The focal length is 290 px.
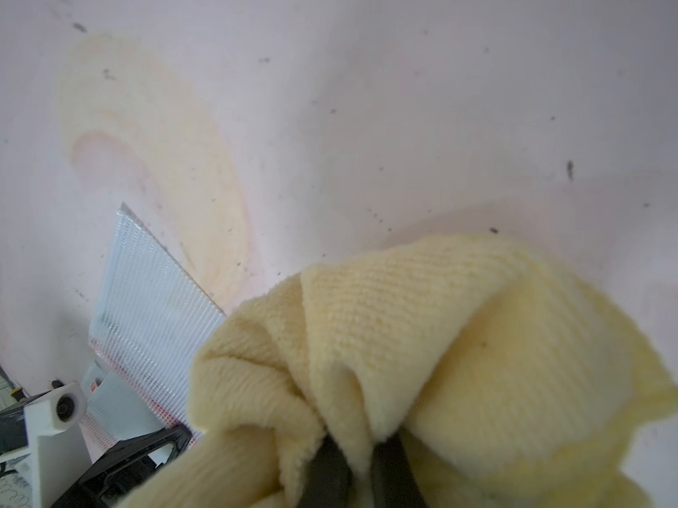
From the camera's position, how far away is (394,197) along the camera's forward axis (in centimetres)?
10.6

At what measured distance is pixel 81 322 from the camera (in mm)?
295

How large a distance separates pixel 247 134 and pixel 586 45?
0.383ft

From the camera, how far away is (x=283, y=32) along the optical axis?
0.102m

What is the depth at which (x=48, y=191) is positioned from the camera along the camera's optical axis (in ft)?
0.742

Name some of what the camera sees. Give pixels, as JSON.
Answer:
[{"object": "cloth", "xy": [457, 342]}]

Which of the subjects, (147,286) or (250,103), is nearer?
(250,103)

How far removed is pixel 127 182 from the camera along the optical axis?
17.6 cm

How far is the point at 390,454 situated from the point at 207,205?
136mm

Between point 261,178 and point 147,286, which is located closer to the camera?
point 261,178

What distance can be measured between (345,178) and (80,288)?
28.3cm

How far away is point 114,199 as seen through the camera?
18.9 centimetres

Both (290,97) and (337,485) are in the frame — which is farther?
(290,97)

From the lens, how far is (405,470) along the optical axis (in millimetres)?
63

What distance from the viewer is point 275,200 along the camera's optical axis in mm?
131

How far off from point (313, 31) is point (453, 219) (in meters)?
0.077

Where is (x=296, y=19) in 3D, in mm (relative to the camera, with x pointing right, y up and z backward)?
(-14, 76, -99)

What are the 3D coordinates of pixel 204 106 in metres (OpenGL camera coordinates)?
(-0.060, 0.062, -0.130)
